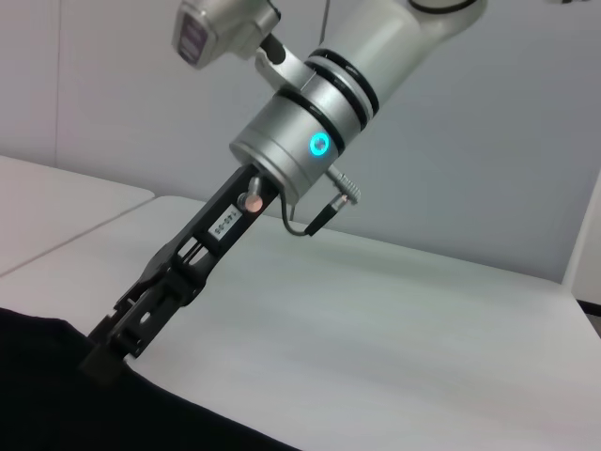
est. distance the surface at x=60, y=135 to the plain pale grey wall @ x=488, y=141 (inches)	24.5
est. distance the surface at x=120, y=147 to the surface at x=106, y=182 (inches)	2.3
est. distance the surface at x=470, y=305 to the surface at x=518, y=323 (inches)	2.1
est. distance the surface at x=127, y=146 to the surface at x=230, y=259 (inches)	12.2
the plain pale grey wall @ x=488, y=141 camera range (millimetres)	758
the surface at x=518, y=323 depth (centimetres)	62.3
